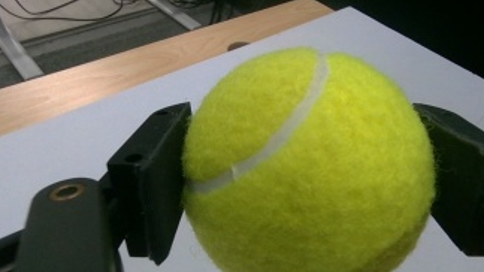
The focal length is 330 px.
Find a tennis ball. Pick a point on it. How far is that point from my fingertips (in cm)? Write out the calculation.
Where the fingertips would meet: pixel (293, 140), depth ≈ 10.8 cm
Tennis ball: pixel (308, 156), depth ≈ 7.1 cm
Forward = object depth - fingertip depth = 7.1 - 10.8 = -3.7 cm
Right of the fingertips ≈ 0.2 cm
Down from the fingertips ≈ 0.5 cm
Straight-line distance = sqrt(forward^2 + right^2 + down^2) = sqrt((-3.7)^2 + 0.2^2 + 0.5^2) = 3.7 cm
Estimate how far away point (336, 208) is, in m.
0.071
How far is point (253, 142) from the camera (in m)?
0.075
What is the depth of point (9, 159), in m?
0.284
